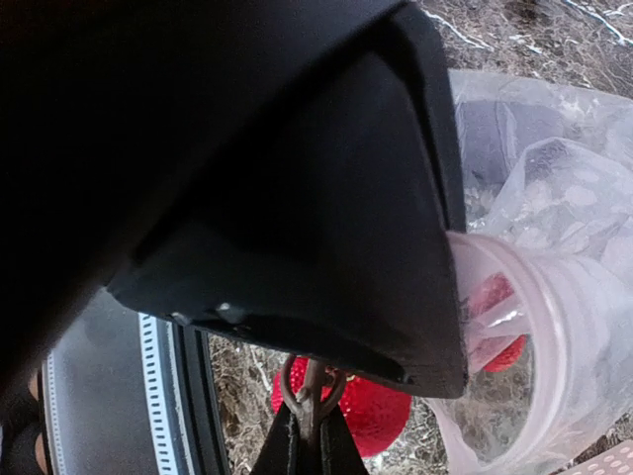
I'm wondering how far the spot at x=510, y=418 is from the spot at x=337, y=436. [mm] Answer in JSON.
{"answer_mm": 239}

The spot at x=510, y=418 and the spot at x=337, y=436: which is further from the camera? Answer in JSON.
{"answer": "spot at x=510, y=418"}

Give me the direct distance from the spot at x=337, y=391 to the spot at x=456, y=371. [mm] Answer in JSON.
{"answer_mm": 39}

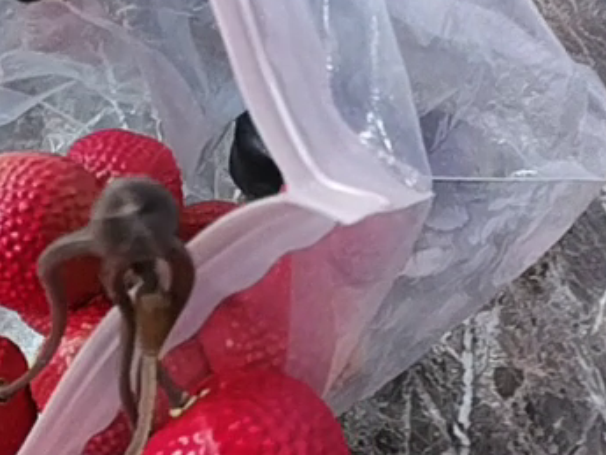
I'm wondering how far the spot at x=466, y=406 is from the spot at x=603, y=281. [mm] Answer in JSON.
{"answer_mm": 106}

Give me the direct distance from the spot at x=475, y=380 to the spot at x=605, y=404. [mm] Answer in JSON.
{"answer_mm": 70}

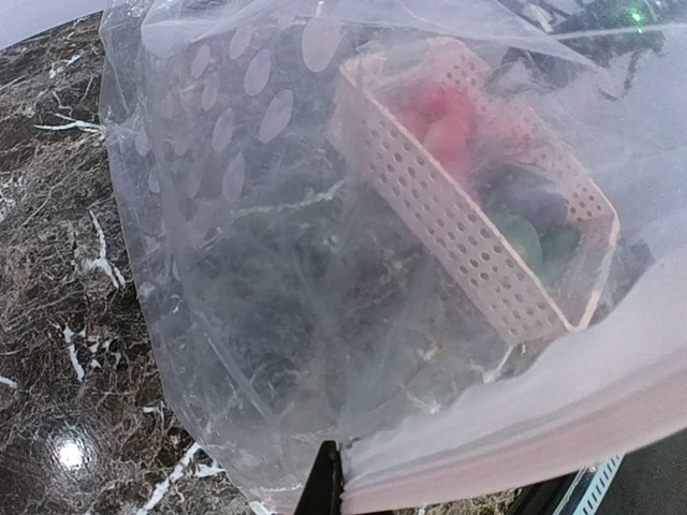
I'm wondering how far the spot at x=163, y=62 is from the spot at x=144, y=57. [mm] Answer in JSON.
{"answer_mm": 30}

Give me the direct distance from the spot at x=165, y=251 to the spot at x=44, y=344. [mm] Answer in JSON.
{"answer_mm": 116}

